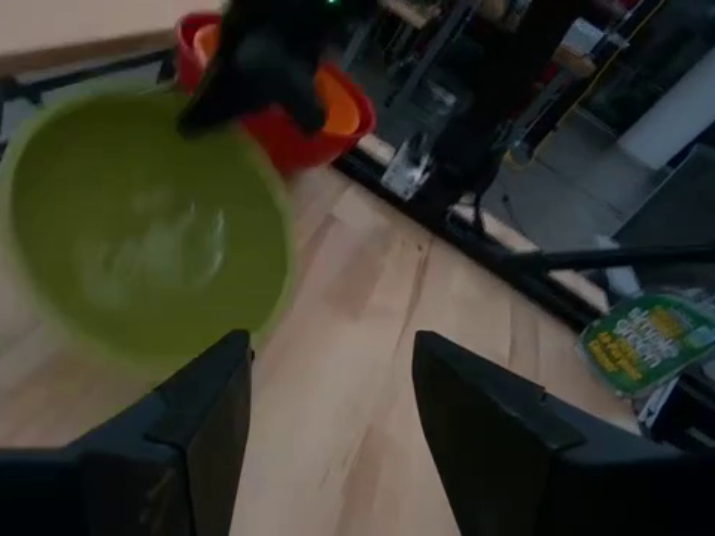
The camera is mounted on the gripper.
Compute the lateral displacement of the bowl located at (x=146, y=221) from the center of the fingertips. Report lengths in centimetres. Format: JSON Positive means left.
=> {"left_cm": 11.3}
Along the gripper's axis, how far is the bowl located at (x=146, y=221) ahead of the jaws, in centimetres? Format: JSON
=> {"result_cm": 22.3}
